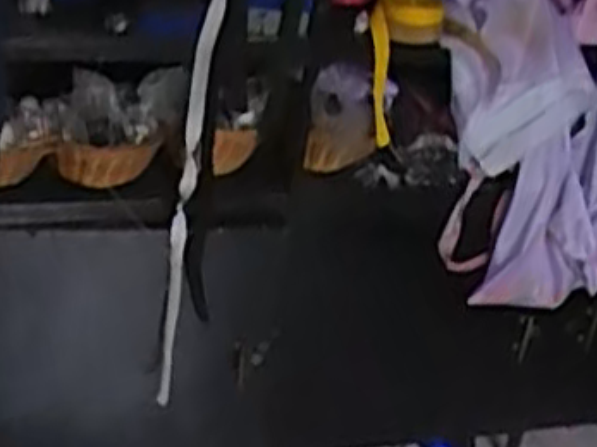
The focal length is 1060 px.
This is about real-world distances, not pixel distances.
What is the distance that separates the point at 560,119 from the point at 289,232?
461mm

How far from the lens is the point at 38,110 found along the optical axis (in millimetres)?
1497

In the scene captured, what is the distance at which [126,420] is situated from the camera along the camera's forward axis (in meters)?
1.795

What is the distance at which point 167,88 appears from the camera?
1.531 metres

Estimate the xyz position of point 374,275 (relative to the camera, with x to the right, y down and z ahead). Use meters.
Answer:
(0.126, 0.088, 1.792)

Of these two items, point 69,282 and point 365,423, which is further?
point 365,423

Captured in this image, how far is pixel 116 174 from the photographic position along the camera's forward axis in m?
1.574

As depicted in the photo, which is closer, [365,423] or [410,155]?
[410,155]

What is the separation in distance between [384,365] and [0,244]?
0.704 meters

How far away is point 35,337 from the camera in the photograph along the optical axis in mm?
1691

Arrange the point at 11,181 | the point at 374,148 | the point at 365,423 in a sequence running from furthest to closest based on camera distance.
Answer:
1. the point at 365,423
2. the point at 374,148
3. the point at 11,181

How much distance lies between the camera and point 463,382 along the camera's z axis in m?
1.968

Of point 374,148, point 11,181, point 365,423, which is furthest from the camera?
point 365,423

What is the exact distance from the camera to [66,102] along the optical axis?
1.523 meters

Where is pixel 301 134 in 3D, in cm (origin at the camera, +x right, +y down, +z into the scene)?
(0.5, -13.8, 164.5)

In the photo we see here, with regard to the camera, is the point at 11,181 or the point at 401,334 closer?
the point at 11,181

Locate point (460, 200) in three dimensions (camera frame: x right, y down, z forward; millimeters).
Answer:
(262, -38, 1754)

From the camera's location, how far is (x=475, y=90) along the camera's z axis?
163.7 centimetres

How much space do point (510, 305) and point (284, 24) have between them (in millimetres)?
645

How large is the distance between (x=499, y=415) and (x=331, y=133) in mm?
732

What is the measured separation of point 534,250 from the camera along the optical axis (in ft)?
5.798

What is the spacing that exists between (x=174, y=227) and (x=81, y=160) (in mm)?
176

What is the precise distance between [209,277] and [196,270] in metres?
0.025
